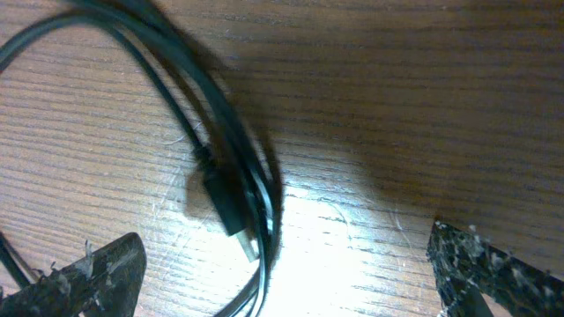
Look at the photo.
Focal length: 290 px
The range from the camera to the spot at (361, 55) is 8.4cm.
From where the picture was taken, the spot at (429, 75) is about 8.1cm away.
The distance separating the spot at (183, 301) and the spot at (420, 244) is roughly 10.2cm.
The camera is separated from the spot at (183, 301) by 12.8cm.
